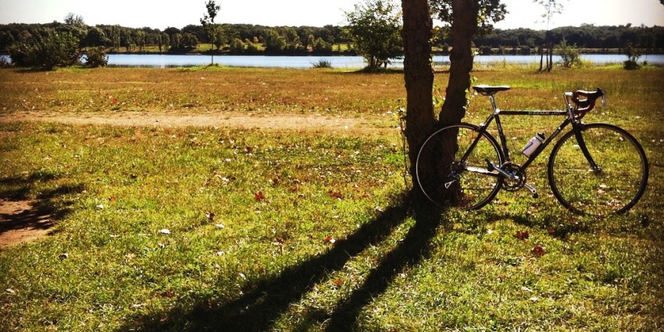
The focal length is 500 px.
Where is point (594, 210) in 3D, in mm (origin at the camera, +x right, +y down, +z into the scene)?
(3035, 514, 5781)

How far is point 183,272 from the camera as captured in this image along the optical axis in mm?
4438

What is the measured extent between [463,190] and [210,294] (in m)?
3.55

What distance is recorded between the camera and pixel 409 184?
6.66 m

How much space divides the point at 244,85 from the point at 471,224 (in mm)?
21056

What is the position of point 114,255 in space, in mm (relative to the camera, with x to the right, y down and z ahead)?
(-2065, 845, 4754)

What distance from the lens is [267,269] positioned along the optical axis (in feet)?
14.6

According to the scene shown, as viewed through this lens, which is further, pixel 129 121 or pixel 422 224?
pixel 129 121

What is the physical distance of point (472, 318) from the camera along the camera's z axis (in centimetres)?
360

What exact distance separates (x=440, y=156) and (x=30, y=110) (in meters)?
14.1

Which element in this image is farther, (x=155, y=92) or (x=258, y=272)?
(x=155, y=92)

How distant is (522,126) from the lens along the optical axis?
12.2m

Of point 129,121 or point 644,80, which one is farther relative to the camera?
point 644,80

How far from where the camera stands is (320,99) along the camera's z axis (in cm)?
1873

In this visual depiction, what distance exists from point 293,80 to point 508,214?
2572 centimetres

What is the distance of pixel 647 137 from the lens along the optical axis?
1038 centimetres

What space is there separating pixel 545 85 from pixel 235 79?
56.5ft

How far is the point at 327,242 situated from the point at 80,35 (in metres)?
58.6

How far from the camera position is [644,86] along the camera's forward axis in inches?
863

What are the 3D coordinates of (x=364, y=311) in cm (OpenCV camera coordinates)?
(24, 108, 374)

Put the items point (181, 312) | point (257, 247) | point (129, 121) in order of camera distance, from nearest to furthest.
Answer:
point (181, 312) → point (257, 247) → point (129, 121)

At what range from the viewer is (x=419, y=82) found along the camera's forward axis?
5762 millimetres

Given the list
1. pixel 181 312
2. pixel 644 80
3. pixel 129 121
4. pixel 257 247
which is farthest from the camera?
pixel 644 80
